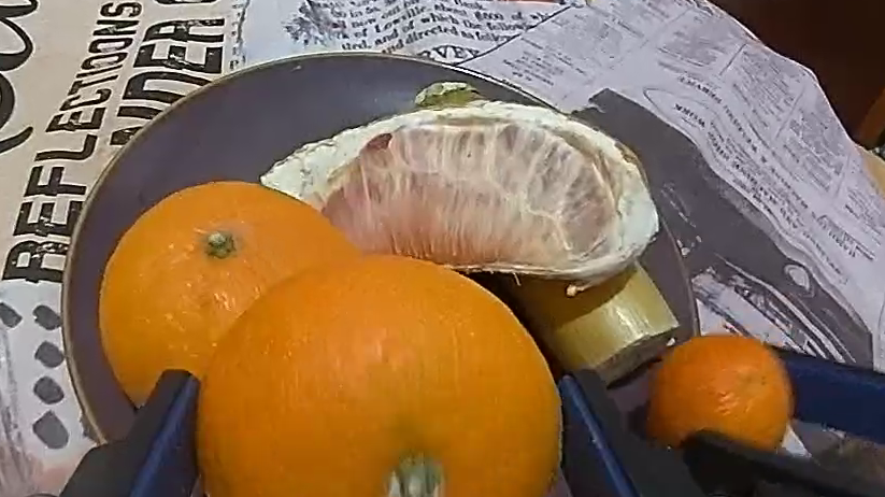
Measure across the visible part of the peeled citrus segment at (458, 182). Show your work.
Actual size ≈ 10.8 cm
Endpoints: (285, 158), (656, 210)
Apparent size = √((656 − 285)² + (210 − 158)²) = 375 px
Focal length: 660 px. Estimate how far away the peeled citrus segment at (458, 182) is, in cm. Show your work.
Distance = focal length × actual size ÷ apparent size = 660 × 10.8 ÷ 375 = 19.0 cm
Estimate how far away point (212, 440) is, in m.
0.099
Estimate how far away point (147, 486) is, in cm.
8.3
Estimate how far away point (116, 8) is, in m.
0.331
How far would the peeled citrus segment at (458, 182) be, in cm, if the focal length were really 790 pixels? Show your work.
Distance = focal length × actual size ÷ apparent size = 790 × 10.8 ÷ 375 = 22.8 cm
